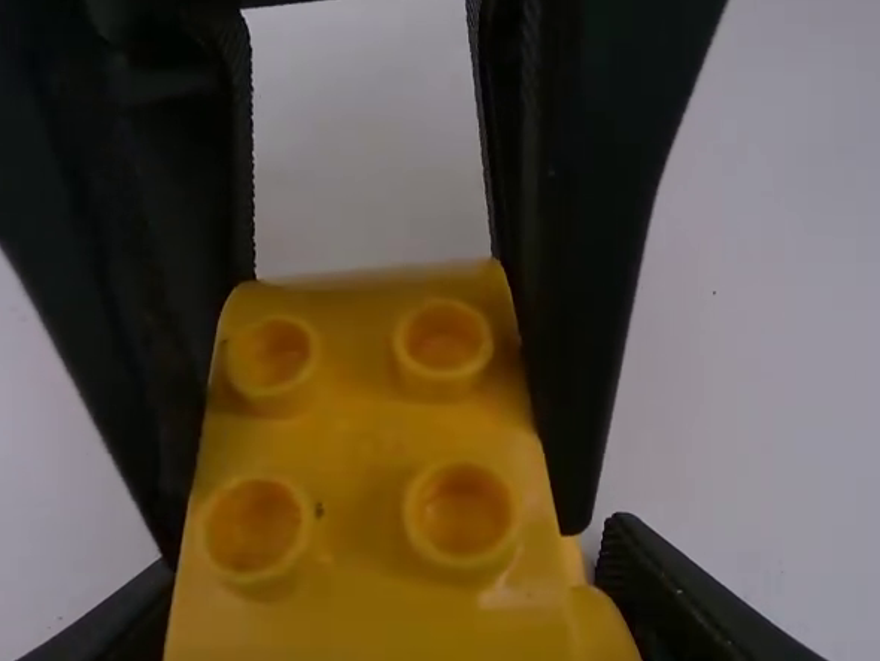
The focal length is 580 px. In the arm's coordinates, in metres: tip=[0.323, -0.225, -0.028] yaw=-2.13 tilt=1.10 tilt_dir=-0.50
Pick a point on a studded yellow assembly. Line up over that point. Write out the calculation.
Studded yellow assembly: pixel (375, 440)
Spot straight below the gripper: (418, 551)
Error right in the image ≈ 0.002 m
Error up in the image ≈ -0.005 m (as if seen from straight overhead; perspective puts the point's pixel above the landing spot)
Image right, in the arm's axes = (cos(yaw), sin(yaw)) = (cos(-2.13), sin(-2.13)) = (-0.531, -0.848)
Image up, in the arm's axes = (-sin(yaw), cos(yaw)) = (0.848, -0.531)
Move = error right × image right + error up × image up = 0.002 × (-0.531, -0.848) + (-0.005) × (0.848, -0.531) = (-0.005, 0.001) m
Target = tip + move = (0.323, -0.225) + (-0.005, 0.001) = (0.318, -0.224) m
Distance to move = √((-0.005)² + 0.001²) = 0.005 m
Lined up already (within 0.02 m)? 0.005 < 0.02, so yes
